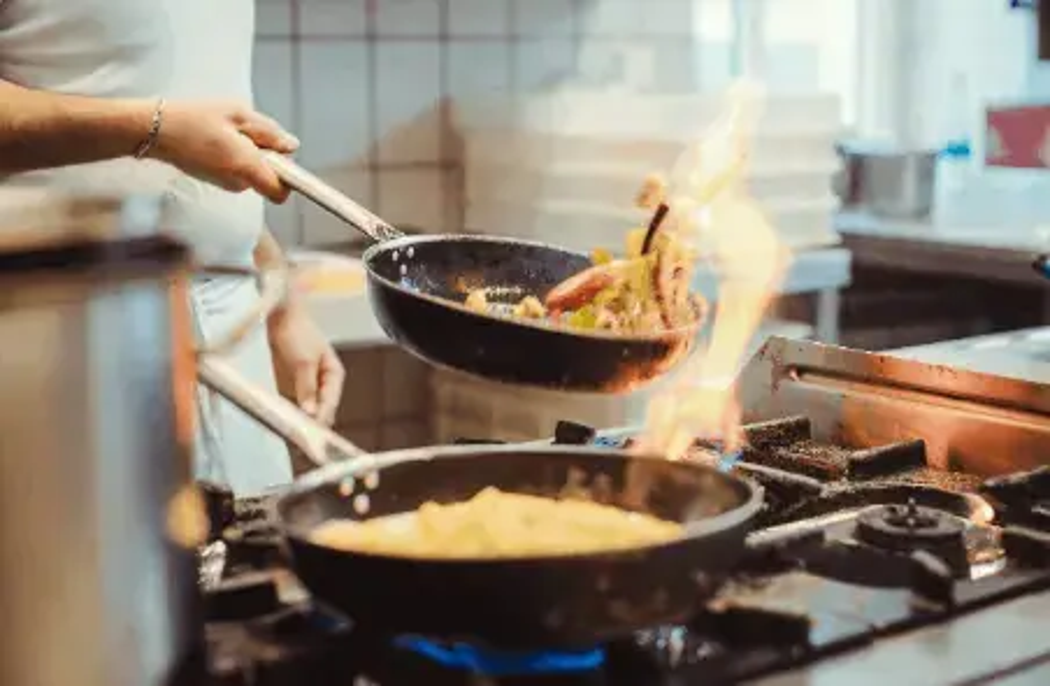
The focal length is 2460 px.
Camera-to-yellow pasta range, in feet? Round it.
5 ft
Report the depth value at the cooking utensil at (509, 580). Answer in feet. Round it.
5 ft
